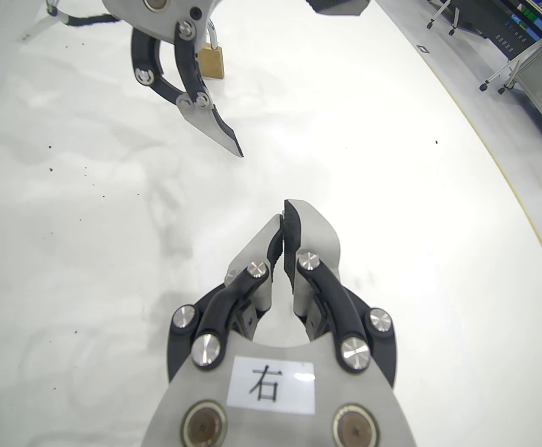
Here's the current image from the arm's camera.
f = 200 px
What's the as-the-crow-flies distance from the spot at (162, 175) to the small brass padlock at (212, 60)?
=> 14.1 cm
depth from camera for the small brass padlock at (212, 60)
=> 21.2 cm
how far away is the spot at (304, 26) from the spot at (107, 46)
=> 27.8 cm
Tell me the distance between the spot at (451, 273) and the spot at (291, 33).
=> 36.5 cm
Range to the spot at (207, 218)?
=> 16.6 cm
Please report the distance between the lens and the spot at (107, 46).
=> 22.7 cm
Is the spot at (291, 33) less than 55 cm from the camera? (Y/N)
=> Y
